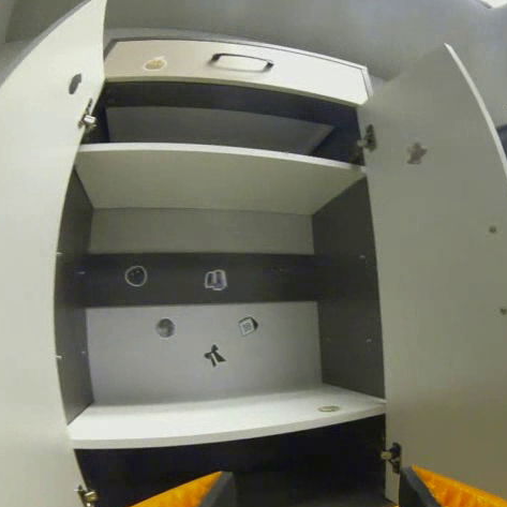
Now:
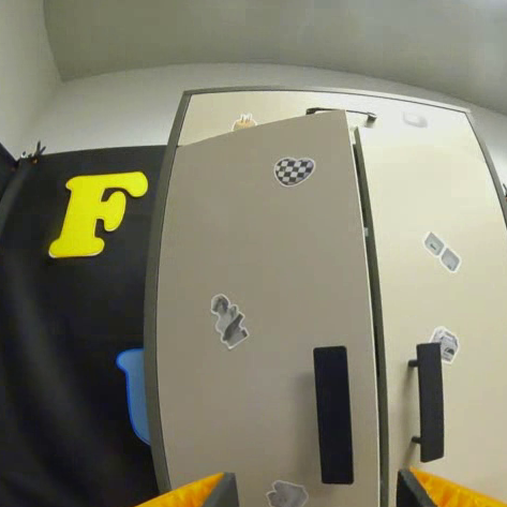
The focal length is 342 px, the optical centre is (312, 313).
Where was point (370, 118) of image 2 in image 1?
[268, 64]
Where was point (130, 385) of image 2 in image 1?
hidden
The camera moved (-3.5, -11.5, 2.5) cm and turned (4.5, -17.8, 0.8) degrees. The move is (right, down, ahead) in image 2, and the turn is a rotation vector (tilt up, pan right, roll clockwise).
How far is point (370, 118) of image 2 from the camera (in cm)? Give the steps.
Match in image 1: (268, 64)
Lens distortion: too large to triangulate
Depth by eye ≈ 49.6 cm
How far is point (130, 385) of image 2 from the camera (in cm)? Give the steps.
Match in image 1: hidden, so can't triangulate
Depth by eye ≈ 77.7 cm
